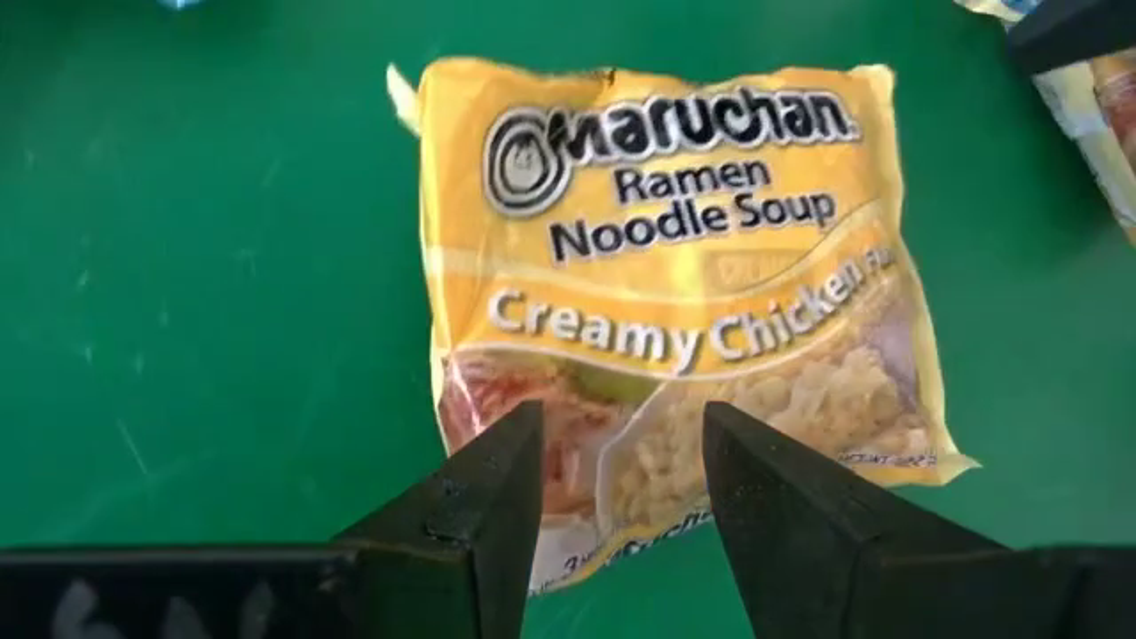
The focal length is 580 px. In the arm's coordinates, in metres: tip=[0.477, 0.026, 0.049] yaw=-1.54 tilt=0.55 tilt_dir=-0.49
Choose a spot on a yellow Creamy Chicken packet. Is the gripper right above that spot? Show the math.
Yellow Creamy Chicken packet: pixel (666, 304)
Where the gripper would land: (616, 424)
Offset right in the picture ≈ 0.012 m
Offset up in the picture ≈ 0.024 m
Picture right, in the arm's axes = (cos(yaw), sin(yaw)) = (cos(-1.54), sin(-1.54)) = (0.031, -1.000)
Picture up, in the arm's axes = (-sin(yaw), cos(yaw)) = (1.000, 0.031)
Move = offset right · picture right + offset up · picture up = 0.012 · (0.031, -1.000) + 0.024 · (1.000, 0.031) = (0.024, -0.011) m
Target = tip + move = (0.477, 0.026) + (0.024, -0.011) = (0.501, 0.015) m
Distance to move = √(0.024² + (-0.011)²) = 0.026 m
Lined up (within 0.02 m)? 0.026 ≥ 0.02, so no
